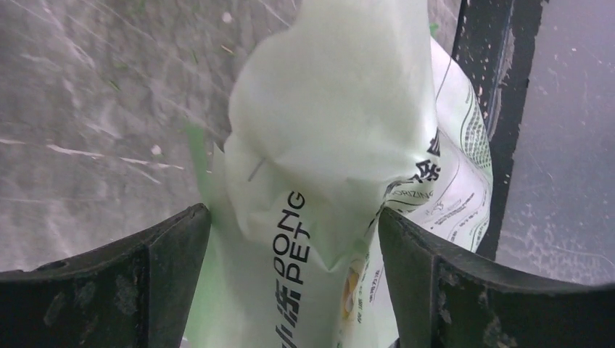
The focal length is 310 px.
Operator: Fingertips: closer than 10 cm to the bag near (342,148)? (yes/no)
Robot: yes
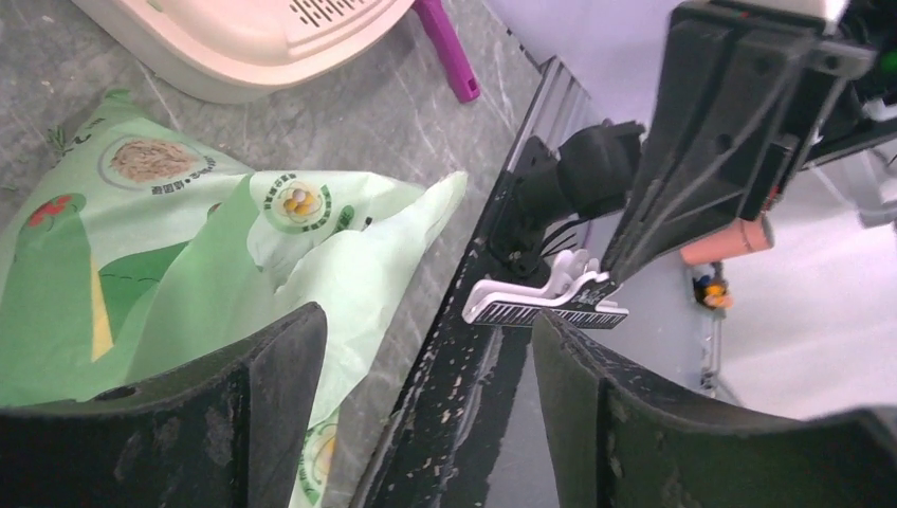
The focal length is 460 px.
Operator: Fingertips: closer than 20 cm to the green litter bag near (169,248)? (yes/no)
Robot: yes
